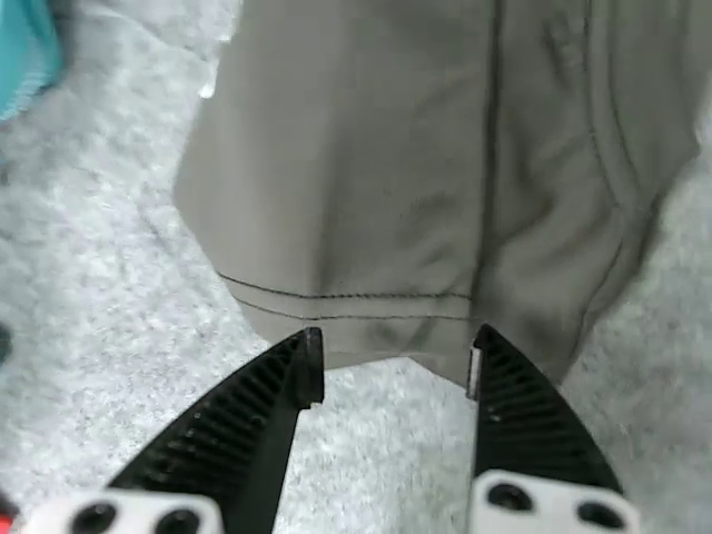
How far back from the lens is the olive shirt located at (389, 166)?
147 millimeters.

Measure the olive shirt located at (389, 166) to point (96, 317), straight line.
124 millimeters.

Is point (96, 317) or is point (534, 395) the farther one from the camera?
Point (96, 317).

